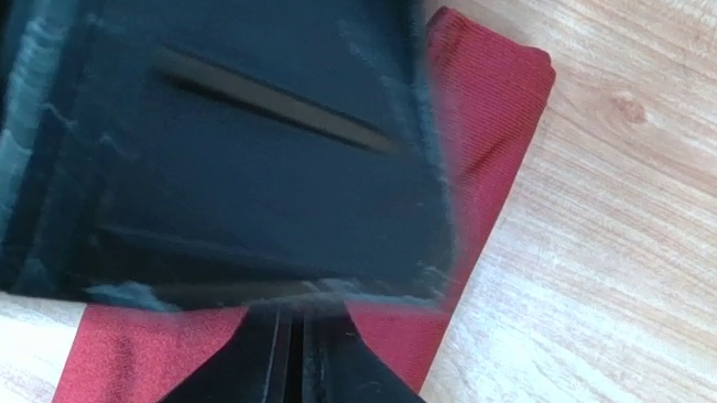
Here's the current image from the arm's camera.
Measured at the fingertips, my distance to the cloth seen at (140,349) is 0.06 meters.
